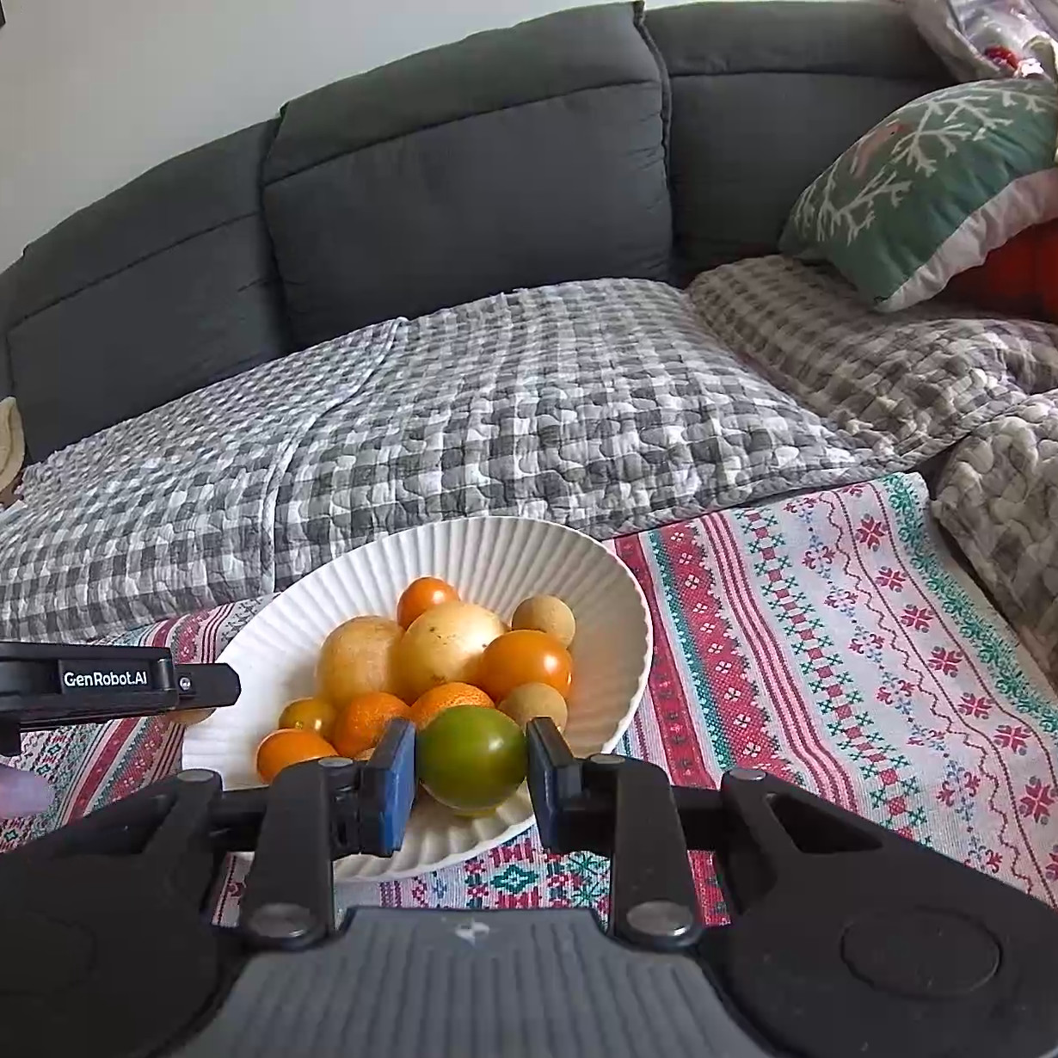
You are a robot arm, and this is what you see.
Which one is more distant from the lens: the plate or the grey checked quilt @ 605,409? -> grey checked quilt
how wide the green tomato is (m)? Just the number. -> 0.036
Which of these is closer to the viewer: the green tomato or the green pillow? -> green tomato
